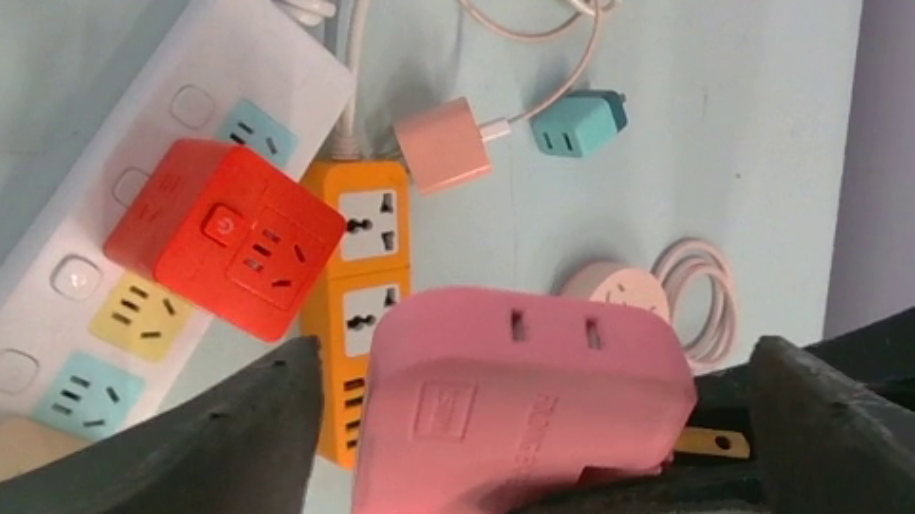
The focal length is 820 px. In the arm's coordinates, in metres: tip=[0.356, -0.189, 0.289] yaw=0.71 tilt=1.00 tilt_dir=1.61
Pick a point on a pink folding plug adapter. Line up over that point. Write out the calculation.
Pink folding plug adapter: at (528, 399)
Going straight down, the gripper lands at: (534, 351)
Gap right in the picture ≈ -0.015 m
Gap up in the picture ≈ -0.002 m
Picture right, in the arm's axes = (cos(yaw), sin(yaw)) = (cos(0.71), sin(0.71)) = (0.758, 0.652)
Picture up, in the arm's axes = (-sin(yaw), cos(yaw)) = (-0.652, 0.758)
Move = gap right × picture right + gap up × picture up = -0.015 × (0.758, 0.652) + (-0.002) × (-0.652, 0.758) = (-0.010, -0.011) m
Goal = tip + move = (0.356, -0.189) + (-0.010, -0.011) = (0.346, -0.200) m
Length of the move = √((-0.010)² + (-0.011)²) = 0.015 m
Lined up to begin with (within 0.02 m)? 0.015 < 0.02, so yes
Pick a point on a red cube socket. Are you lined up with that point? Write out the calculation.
Red cube socket: at (226, 232)
Going straight down, the gripper lands at: (534, 351)
Gap right in the picture ≈ 0.023 m, after correcting for the viewing angle (in raw pixels, the point is left of the landing spot)
Gap up in the picture ≈ 0.002 m
Picture right, in the arm's axes = (cos(yaw), sin(yaw)) = (cos(0.71), sin(0.71)) = (0.758, 0.652)
Picture up, in the arm's axes = (-sin(yaw), cos(yaw)) = (-0.652, 0.758)
Move = gap right × picture right + gap up × picture up = 0.023 × (0.758, 0.652) + 0.002 × (-0.652, 0.758) = (0.016, 0.017) m
Goal = tip + move = (0.356, -0.189) + (0.016, 0.017) = (0.372, -0.172) m
Length of the move = √(0.016² + 0.017²) = 0.023 m
Lined up (within 0.02 m)? 0.023 ≥ 0.02, so no
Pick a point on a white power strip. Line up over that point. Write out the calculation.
White power strip: at (71, 346)
Going straight down, the gripper lands at: (534, 351)
Gap right in the picture ≈ -0.018 m
Gap up in the picture ≈ -0.045 m
Picture right, in the arm's axes = (cos(yaw), sin(yaw)) = (cos(0.71), sin(0.71)) = (0.758, 0.652)
Picture up, in the arm's axes = (-sin(yaw), cos(yaw)) = (-0.652, 0.758)
Move = gap right × picture right + gap up × picture up = -0.018 × (0.758, 0.652) + (-0.045) × (-0.652, 0.758) = (0.016, -0.046) m
Goal = tip + move = (0.356, -0.189) + (0.016, -0.046) = (0.372, -0.235) m
Length of the move = √(0.016² + (-0.046)²) = 0.049 m
Lined up to begin with (within 0.02 m)? 0.049 ≥ 0.02, so no
